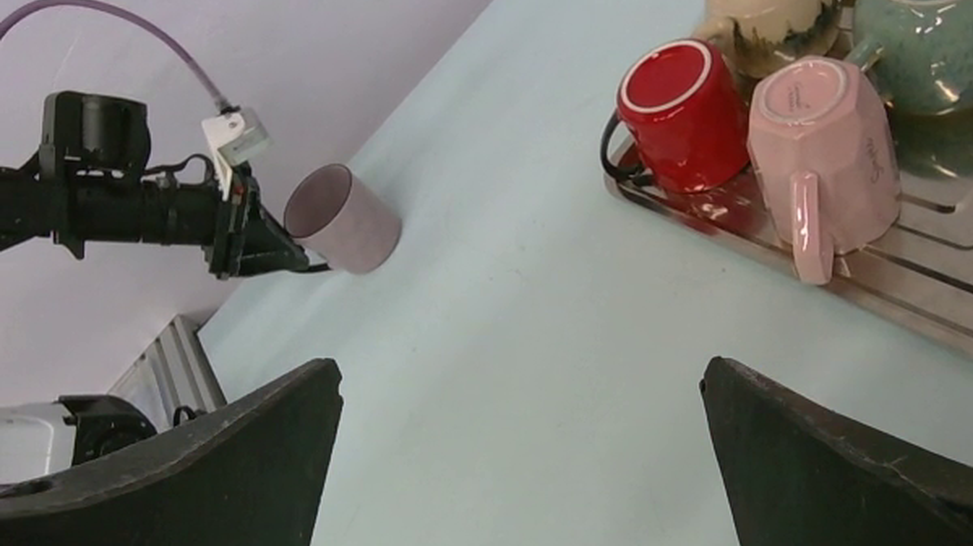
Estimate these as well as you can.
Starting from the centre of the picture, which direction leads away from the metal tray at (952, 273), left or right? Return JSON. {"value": "left"}
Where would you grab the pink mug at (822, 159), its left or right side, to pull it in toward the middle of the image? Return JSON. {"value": "left"}
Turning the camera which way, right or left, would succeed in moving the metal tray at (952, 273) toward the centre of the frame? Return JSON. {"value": "right"}
